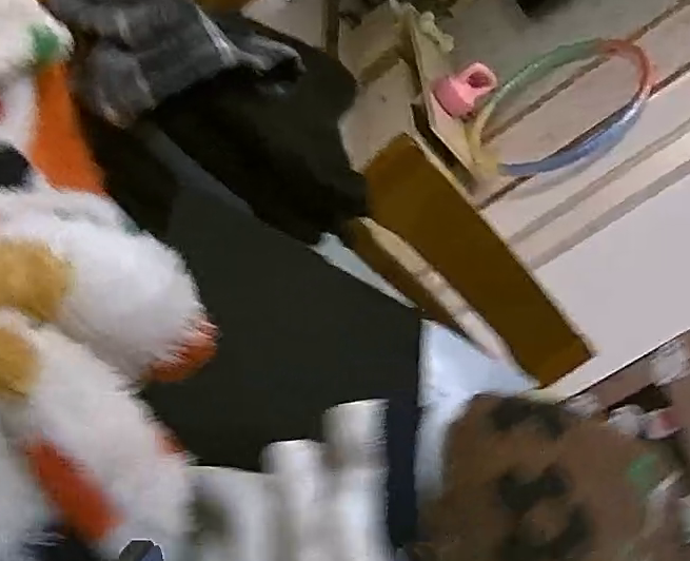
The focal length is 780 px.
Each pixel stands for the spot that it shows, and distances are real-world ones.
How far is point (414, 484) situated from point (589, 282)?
1.064 meters

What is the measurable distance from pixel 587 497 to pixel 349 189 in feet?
1.425

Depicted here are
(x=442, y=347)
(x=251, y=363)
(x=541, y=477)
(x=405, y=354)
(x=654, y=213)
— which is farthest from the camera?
(x=654, y=213)

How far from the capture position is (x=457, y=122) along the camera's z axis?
10.806 feet

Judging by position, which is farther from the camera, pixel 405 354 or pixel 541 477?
pixel 405 354

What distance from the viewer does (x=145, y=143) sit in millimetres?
583

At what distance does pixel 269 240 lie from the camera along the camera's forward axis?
1.589 feet

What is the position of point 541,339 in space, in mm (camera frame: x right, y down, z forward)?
(268, 75, 1035)

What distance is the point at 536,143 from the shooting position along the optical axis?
10.289ft

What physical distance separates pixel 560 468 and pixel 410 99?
3296 millimetres

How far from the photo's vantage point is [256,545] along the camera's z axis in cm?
24.9

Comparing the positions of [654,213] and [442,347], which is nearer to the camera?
[442,347]

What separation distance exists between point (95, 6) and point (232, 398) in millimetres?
407

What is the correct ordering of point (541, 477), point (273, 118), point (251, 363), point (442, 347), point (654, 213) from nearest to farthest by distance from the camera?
point (541, 477) < point (251, 363) < point (273, 118) < point (442, 347) < point (654, 213)

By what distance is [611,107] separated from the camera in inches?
115.04

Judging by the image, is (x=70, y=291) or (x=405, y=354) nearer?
(x=70, y=291)

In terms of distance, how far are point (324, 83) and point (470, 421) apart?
559 millimetres

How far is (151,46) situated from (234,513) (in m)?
0.387

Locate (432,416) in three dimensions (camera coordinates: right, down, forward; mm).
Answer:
(30, 45, 261)

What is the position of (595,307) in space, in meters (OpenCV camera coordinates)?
(0.393, 0.036, 1.179)

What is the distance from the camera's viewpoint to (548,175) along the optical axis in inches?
116.83

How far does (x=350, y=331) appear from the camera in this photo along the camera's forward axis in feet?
1.514

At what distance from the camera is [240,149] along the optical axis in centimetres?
59.9
